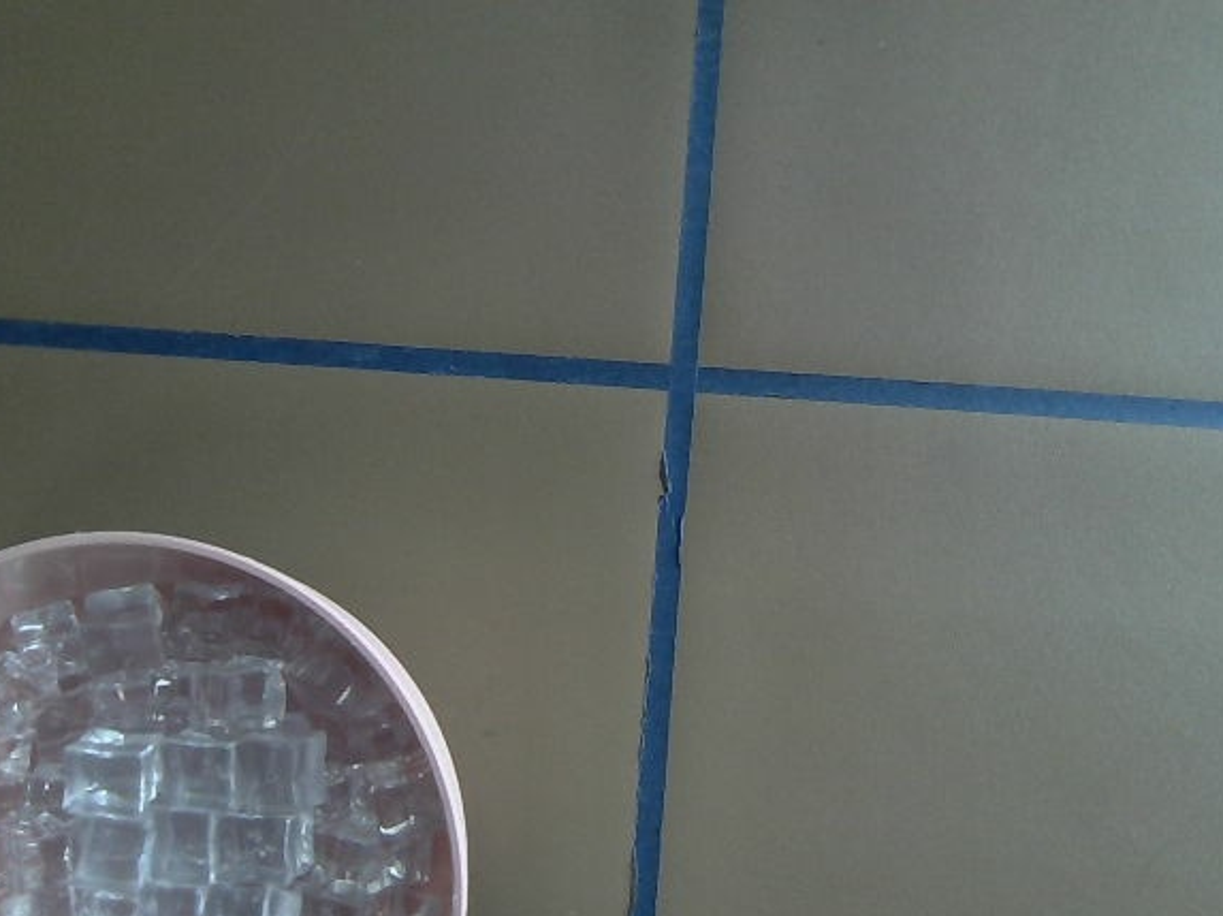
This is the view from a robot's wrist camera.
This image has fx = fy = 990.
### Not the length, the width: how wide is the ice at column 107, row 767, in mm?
I'd estimate 29 millimeters.

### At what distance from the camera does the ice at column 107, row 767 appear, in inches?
The camera is 12.4 inches from the ice at column 107, row 767.

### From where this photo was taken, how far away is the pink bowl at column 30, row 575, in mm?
Roughly 299 millimeters from the viewpoint.

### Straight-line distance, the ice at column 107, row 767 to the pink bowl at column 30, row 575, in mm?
About 67 millimeters, straight-line.

